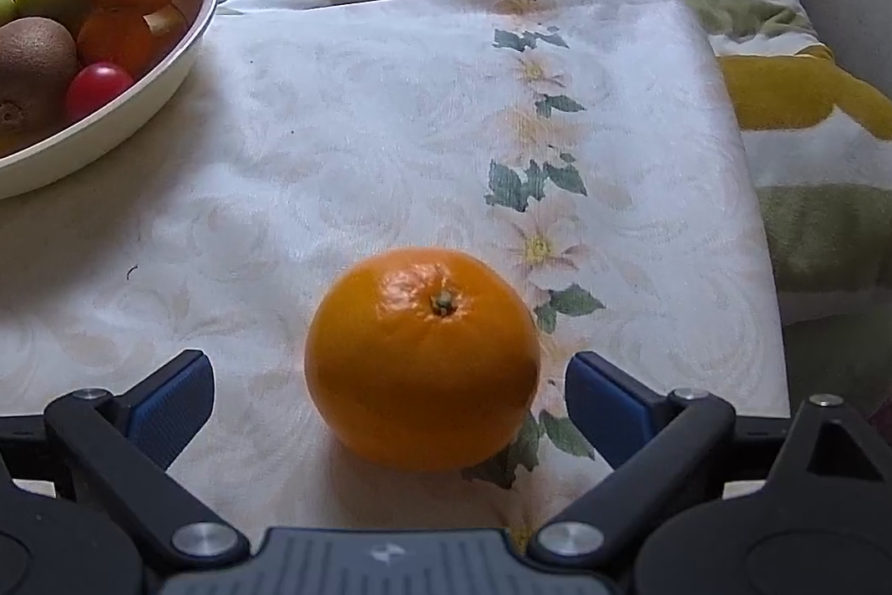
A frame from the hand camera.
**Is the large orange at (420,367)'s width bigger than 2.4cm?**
yes

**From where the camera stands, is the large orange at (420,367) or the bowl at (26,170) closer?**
The large orange is in front.

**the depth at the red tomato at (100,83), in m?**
Its depth is about 0.224m.

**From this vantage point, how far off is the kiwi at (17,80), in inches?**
It's roughly 8.6in from the lens.

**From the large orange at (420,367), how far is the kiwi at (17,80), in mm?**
It's about 200mm.

